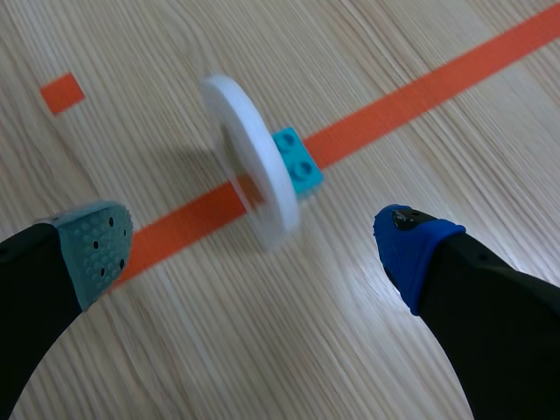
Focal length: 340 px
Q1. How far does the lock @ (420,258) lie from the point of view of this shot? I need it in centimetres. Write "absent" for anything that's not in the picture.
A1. absent

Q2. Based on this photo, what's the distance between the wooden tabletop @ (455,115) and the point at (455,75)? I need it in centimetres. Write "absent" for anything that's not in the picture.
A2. ~2.7cm

